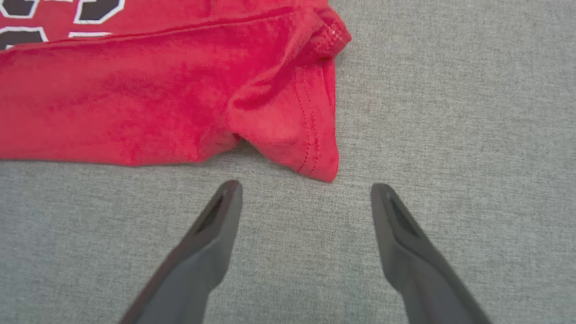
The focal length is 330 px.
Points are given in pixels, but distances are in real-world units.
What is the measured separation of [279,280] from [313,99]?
9.0 centimetres

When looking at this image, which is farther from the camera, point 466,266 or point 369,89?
point 369,89

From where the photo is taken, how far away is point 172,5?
18.8cm

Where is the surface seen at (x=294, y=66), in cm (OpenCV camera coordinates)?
(0.3, -4.7, 15.7)

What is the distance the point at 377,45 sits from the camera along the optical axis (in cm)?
18.2

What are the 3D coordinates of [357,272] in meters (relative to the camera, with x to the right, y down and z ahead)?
(0.033, 0.053, 0.155)

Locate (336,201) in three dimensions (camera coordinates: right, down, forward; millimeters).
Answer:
(24, 20, 162)

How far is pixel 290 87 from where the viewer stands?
0.159 m

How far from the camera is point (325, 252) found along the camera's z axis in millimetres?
158

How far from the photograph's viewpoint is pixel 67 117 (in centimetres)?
17.2

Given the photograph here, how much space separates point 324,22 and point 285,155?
66 millimetres

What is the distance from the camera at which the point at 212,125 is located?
0.517ft

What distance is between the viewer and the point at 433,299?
6.7 cm

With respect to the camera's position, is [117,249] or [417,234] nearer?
[417,234]

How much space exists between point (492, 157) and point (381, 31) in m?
0.092

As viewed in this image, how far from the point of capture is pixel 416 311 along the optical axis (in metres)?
0.072

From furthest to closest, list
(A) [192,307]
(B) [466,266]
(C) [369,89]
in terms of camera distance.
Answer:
(C) [369,89], (B) [466,266], (A) [192,307]

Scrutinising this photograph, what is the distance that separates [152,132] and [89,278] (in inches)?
3.11

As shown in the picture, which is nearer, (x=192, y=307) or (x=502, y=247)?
(x=192, y=307)

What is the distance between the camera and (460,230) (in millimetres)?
157

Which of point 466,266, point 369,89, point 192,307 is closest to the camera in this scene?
point 192,307

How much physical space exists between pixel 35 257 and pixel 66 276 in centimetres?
2.0

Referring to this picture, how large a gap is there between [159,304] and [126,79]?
0.141 meters
